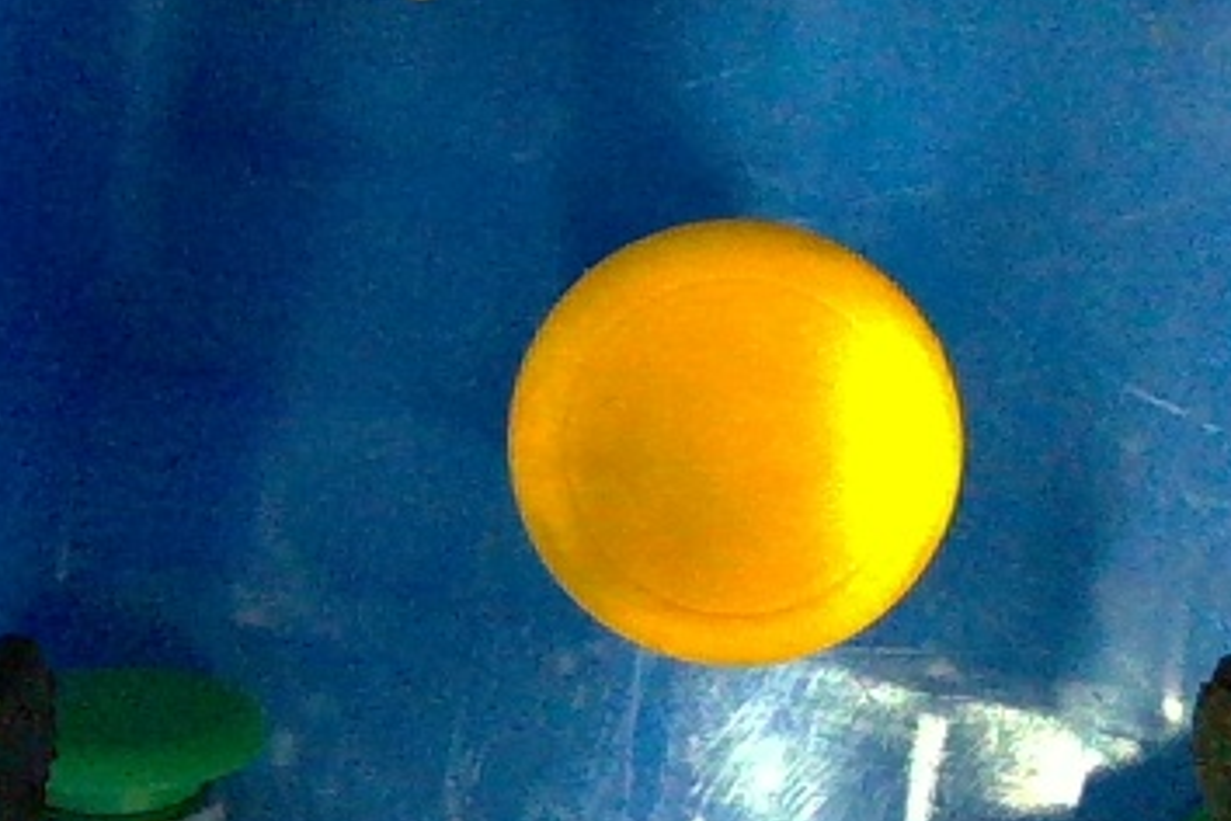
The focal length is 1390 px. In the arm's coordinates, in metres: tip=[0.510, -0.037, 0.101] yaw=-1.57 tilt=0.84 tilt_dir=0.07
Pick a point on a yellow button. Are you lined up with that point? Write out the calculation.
Yellow button: at (735, 443)
Spot straight below the gripper: (581, 750)
Offset right in the picture ≈ 0.011 m
Offset up in the picture ≈ 0.020 m
Picture right, in the arm's axes = (cos(yaw), sin(yaw)) = (cos(-1.57), sin(-1.57)) = (0.001, -1.000)
Picture up, in the arm's axes = (-sin(yaw), cos(yaw)) = (1.000, 0.001)
Move = offset right * picture right + offset up * picture up = 0.011 * (0.001, -1.000) + 0.020 * (1.000, 0.001) = (0.020, -0.011) m
Goal = tip + move = (0.510, -0.037) + (0.020, -0.011) = (0.530, -0.048) m
Length of the move = sqrt(0.020^2 + (-0.011)^2) = 0.023 m
Lined up (within 0.02 m)? 0.023 >= 0.02, so no
